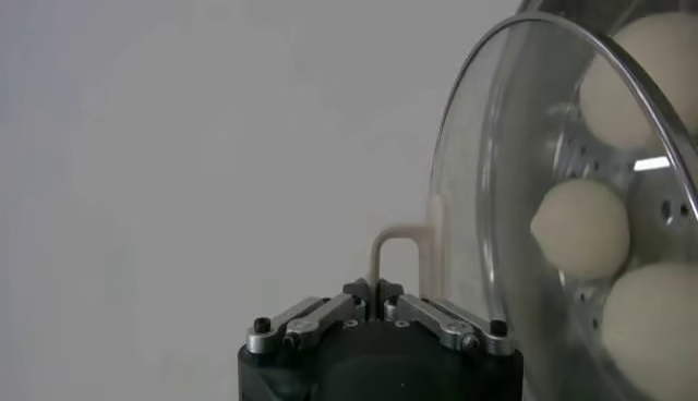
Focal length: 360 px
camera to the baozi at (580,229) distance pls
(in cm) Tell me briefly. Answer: 23.0 cm.
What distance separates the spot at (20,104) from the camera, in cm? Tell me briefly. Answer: It's about 49.0 cm away.
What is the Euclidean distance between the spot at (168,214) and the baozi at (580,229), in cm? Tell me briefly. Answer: Looks like 47.8 cm.
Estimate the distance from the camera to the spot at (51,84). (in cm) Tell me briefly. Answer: 49.3 cm from the camera.
